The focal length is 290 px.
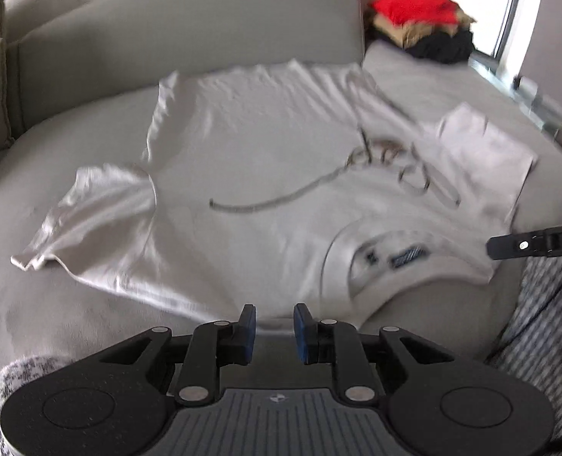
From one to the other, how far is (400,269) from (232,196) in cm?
15.2

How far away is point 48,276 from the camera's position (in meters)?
0.180

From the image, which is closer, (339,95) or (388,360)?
(388,360)

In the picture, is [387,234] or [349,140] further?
[349,140]

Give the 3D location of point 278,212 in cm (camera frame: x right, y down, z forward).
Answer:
(-0.2, -1.2, 23.2)

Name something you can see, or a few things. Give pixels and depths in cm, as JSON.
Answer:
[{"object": "grey sofa seat", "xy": [67, 135], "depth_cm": 36.1}, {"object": "white T-shirt", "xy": [261, 164], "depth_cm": 28.6}]

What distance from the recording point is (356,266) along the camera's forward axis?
7.54 inches

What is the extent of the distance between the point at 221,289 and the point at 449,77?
1.768 ft

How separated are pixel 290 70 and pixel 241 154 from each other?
314 mm

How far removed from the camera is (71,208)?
237 mm

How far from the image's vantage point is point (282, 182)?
0.264 metres

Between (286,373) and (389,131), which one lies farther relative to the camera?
(389,131)

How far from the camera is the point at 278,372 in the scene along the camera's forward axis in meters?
0.146

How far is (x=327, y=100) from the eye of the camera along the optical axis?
1.384 feet

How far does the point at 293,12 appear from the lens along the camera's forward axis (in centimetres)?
47.5

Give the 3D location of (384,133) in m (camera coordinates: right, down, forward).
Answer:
(0.142, -0.132, 0.360)

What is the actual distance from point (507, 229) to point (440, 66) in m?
0.397

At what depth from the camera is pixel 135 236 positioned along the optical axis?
7.95 inches
